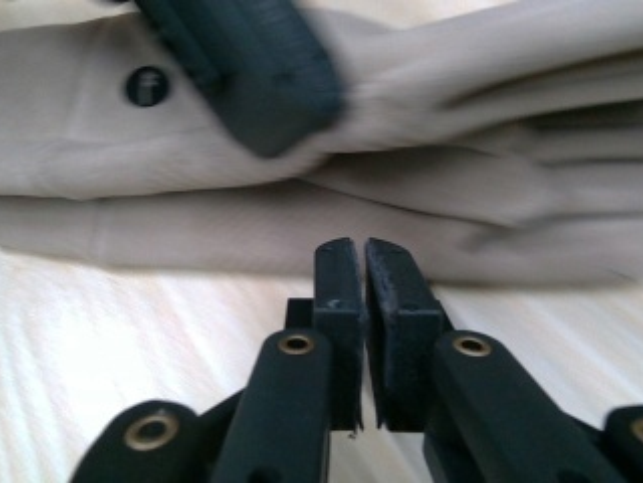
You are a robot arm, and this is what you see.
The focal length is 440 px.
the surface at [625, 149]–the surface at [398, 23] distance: 3.9 inches.
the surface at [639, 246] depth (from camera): 4.4 inches.
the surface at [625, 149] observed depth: 5.1 inches.
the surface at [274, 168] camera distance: 4.5 inches.
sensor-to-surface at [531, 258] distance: 4.4 inches.
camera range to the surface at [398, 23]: 7.0 inches.
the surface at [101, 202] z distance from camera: 5.3 inches.
